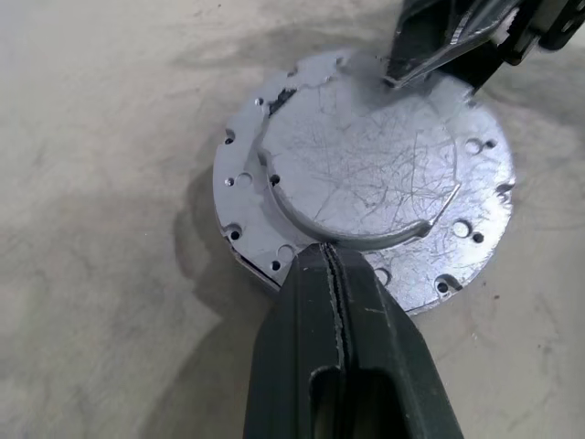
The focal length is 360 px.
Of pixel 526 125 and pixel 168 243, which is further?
pixel 526 125

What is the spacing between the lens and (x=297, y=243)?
0.346 ft

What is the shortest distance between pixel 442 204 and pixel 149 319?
0.100 meters

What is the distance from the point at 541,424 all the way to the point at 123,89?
21.8 centimetres

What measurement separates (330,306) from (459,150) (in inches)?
2.98

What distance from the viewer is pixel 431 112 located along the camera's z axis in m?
0.119

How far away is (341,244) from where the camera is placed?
10.3 cm

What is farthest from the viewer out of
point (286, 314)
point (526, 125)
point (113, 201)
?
point (526, 125)

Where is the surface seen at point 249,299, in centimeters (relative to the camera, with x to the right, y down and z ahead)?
(-1.4, 2.6, 12.4)

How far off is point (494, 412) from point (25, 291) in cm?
15.9

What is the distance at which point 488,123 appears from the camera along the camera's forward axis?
12.0 centimetres

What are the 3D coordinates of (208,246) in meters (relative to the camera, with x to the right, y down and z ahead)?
(-0.031, 0.008, 0.134)

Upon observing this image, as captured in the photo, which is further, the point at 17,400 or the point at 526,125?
the point at 526,125

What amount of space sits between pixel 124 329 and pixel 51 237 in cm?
5.0

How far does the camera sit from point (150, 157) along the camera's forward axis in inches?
6.15

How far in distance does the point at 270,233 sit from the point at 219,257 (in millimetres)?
33

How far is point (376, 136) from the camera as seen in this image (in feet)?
0.374

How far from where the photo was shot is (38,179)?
0.151 metres

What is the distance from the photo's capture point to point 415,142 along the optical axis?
0.113m

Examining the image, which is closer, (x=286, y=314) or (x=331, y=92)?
(x=286, y=314)

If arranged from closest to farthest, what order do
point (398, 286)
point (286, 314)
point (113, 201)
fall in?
point (286, 314)
point (398, 286)
point (113, 201)

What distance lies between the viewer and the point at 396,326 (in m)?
0.065

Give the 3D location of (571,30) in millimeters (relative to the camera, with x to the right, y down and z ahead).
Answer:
(106, -74, 137)
